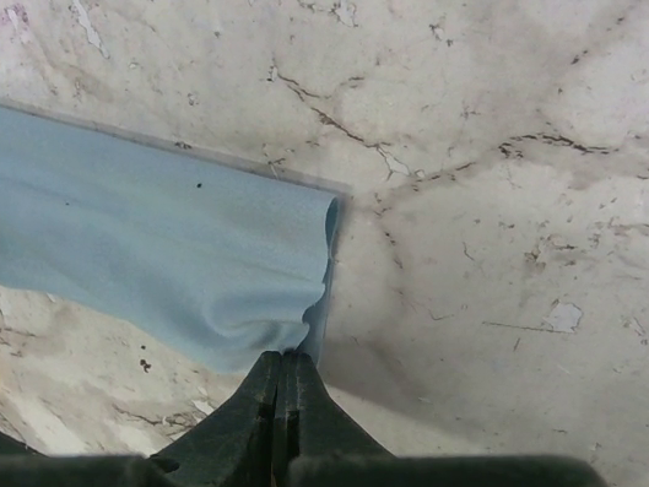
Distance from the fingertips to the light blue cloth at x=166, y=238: 5 centimetres.
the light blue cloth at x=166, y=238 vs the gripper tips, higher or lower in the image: Higher.
